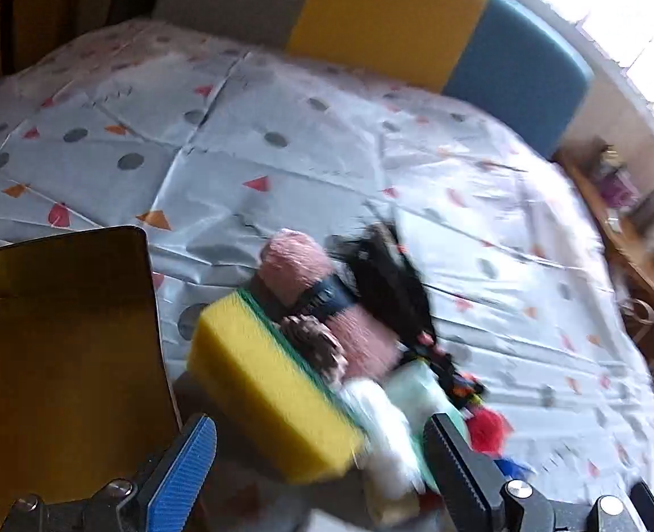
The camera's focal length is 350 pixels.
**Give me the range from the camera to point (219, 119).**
15.4in

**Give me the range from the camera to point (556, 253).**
18.8in

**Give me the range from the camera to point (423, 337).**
9.4in

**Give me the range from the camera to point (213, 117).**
15.3in

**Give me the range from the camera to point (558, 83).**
27.2in

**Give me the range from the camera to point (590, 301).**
17.6in

